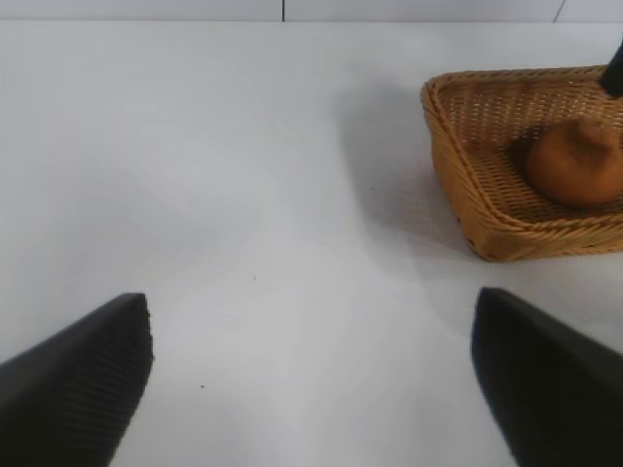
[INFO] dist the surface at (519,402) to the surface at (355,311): 0.311 m
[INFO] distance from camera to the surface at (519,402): 0.102 m
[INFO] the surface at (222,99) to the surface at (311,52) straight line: 0.146 m
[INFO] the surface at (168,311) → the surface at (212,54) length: 0.355 m
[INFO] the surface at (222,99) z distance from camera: 0.571 m
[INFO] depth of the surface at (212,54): 0.622 m
